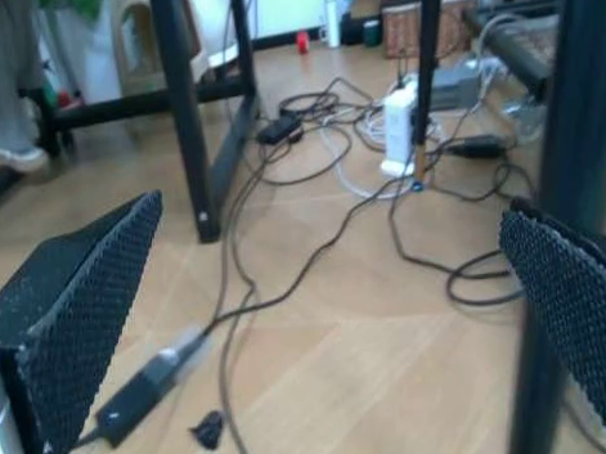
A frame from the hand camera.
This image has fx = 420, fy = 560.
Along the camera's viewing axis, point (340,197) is 1088mm out.
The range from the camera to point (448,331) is 710mm.
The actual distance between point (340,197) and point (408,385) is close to 507mm.
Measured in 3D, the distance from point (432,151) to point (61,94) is 2081mm.
